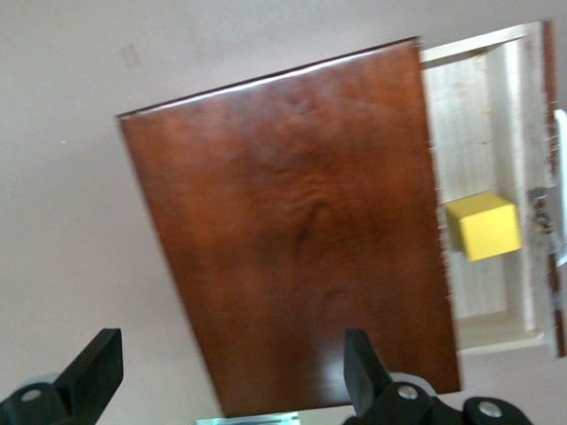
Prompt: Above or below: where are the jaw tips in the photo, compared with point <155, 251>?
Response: Below

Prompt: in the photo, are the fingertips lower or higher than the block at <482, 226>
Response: Lower

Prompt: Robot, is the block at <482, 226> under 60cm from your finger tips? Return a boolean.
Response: True

